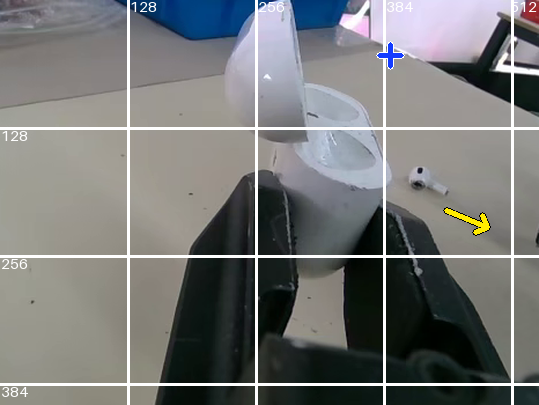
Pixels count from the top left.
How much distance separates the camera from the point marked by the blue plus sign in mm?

661

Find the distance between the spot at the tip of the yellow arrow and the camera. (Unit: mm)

319

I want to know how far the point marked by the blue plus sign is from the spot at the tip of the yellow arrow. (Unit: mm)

416

